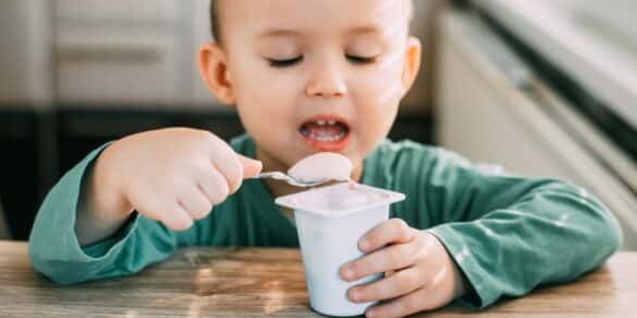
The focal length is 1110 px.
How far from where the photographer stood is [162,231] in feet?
3.29

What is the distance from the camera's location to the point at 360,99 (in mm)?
1032

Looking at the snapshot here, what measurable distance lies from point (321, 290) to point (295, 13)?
292 millimetres

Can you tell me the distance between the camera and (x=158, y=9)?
3976 mm

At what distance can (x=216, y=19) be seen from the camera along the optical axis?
115 cm

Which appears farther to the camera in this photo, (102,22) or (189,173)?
(102,22)

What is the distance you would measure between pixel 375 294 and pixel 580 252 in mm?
212

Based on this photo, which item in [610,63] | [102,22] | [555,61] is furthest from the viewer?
[102,22]

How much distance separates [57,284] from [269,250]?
0.20m

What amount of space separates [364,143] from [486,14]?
1965 mm

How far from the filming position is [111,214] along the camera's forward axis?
0.91 metres

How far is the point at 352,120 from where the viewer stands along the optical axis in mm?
1039

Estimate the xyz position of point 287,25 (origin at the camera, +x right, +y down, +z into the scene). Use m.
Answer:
(-0.03, -0.12, 1.01)

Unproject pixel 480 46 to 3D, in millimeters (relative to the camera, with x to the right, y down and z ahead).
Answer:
(382, -266, 2627)

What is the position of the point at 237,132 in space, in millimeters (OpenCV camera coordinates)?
(-290, -94, 3987)

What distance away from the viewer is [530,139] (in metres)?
1.97

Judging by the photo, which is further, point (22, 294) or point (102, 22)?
point (102, 22)

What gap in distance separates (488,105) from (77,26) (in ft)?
6.80

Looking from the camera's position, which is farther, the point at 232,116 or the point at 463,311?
the point at 232,116

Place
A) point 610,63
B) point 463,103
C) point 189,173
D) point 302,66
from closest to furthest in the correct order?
point 189,173 → point 302,66 → point 610,63 → point 463,103

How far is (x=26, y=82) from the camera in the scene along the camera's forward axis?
4.03m

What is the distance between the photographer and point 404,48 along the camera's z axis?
3.72 feet

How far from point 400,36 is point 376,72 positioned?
6 cm
